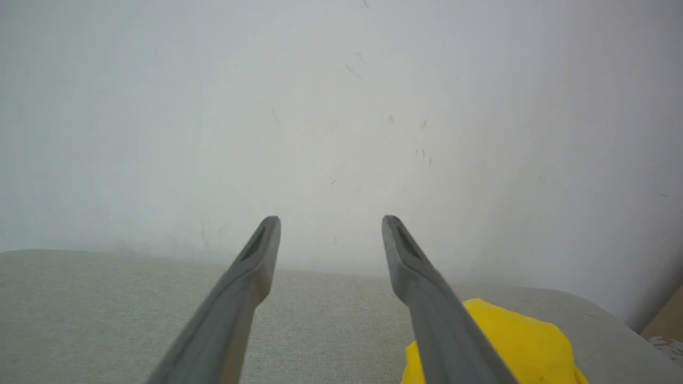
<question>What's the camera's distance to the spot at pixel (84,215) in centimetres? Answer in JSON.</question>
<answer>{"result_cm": 45.0}</answer>
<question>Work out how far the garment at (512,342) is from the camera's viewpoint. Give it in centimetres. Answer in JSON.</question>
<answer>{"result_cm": 20.5}</answer>
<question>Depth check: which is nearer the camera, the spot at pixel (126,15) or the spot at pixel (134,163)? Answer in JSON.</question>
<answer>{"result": "spot at pixel (126,15)"}</answer>
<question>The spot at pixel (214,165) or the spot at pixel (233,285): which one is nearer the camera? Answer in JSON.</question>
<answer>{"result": "spot at pixel (233,285)"}</answer>
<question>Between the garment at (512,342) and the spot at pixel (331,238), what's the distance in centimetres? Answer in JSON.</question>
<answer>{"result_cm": 35.8}</answer>
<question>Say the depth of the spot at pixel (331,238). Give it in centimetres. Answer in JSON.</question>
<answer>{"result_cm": 52.7}</answer>
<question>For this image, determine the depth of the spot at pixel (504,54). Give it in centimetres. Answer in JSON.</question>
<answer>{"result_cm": 43.2}</answer>
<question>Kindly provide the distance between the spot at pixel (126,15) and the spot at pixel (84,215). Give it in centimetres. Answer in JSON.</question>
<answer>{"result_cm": 34.5}</answer>
